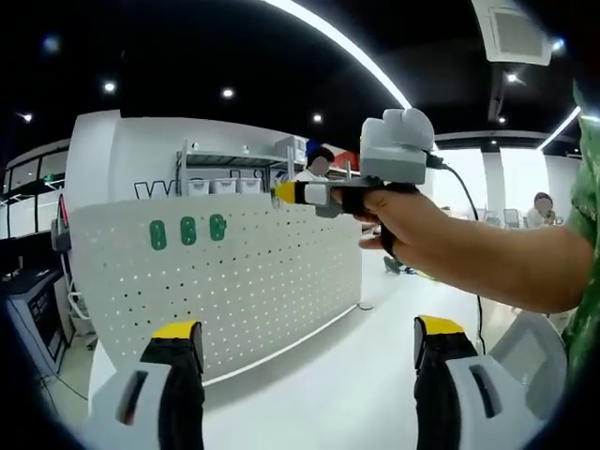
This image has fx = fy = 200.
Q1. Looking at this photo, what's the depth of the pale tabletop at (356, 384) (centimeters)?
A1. 28.9

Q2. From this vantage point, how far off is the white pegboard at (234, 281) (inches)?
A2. 13.2

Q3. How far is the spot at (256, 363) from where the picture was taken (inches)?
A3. 14.3

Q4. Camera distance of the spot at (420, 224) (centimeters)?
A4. 14.9

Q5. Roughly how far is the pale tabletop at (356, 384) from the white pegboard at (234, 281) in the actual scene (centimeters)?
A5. 31.2

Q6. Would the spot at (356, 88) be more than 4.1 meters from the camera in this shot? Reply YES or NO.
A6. NO

